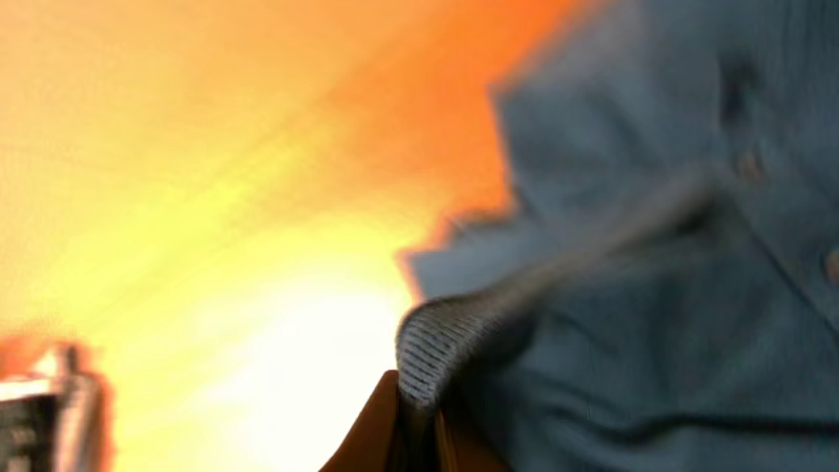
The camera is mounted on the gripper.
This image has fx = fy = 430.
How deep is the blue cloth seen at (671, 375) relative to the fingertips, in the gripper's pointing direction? 4.3 in
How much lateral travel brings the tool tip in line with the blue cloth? 5.6 in to the right
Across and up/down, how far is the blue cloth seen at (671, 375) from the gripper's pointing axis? 5.6 in to the right and 3.8 in down
